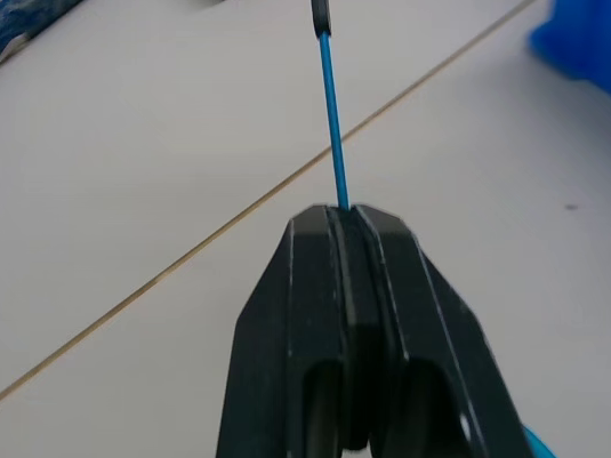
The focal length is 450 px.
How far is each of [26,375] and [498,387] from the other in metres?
0.26

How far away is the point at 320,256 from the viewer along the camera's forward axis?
6.9cm

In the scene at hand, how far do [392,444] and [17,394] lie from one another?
9.70 inches

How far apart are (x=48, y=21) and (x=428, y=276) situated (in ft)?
1.61

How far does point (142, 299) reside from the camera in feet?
0.80

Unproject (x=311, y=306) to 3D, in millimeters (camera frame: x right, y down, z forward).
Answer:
(1, 11, 62)

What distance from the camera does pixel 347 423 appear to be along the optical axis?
0.07 meters

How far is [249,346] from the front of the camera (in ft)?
0.20

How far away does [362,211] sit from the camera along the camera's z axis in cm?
7.9

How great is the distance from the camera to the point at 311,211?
7.9 centimetres

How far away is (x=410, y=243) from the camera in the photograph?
0.231 feet

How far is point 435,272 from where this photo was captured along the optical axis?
0.220ft

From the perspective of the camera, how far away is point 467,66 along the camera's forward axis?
0.25 m

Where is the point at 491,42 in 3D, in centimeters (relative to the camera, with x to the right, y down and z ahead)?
(10.9, -10.9, 25.4)

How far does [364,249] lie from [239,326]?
0.02 metres

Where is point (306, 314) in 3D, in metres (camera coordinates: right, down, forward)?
(0.000, 0.012, 0.061)
